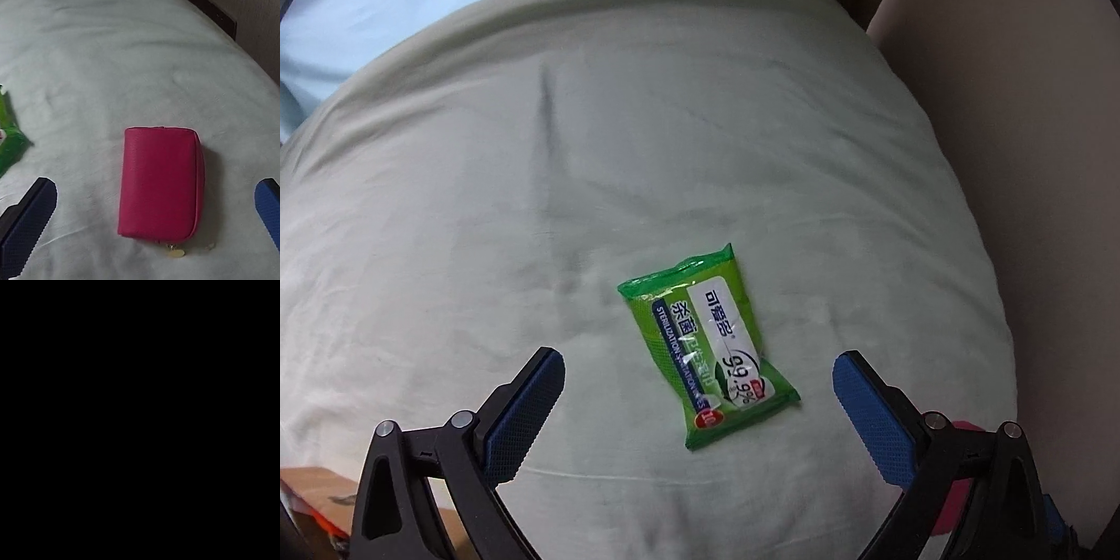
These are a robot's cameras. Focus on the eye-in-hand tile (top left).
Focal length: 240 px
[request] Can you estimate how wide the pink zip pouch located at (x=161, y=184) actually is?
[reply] About 2.4 inches.
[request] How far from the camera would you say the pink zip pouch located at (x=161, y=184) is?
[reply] Depth: 6.5 inches.
